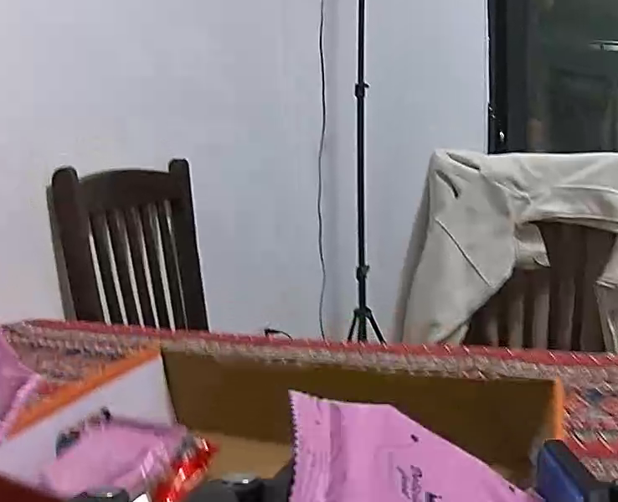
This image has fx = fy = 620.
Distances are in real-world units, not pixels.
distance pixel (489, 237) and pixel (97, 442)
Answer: 0.955 m
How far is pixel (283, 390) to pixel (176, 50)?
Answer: 1.054 m
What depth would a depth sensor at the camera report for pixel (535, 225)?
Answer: 1.164 m
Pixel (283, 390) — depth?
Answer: 0.480 m
